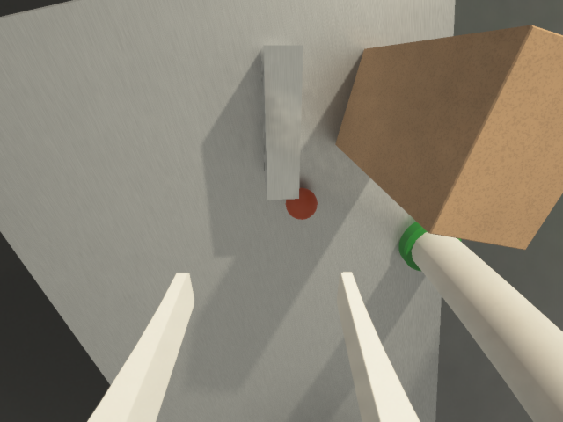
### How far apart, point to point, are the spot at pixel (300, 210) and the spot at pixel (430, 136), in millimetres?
207 mm

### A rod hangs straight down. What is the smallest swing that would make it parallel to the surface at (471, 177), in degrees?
90°

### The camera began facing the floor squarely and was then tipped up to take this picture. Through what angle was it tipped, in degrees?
26°

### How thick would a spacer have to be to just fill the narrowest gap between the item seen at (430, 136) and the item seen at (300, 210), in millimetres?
66 mm

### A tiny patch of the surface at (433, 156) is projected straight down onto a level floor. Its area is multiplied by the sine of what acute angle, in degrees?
0°

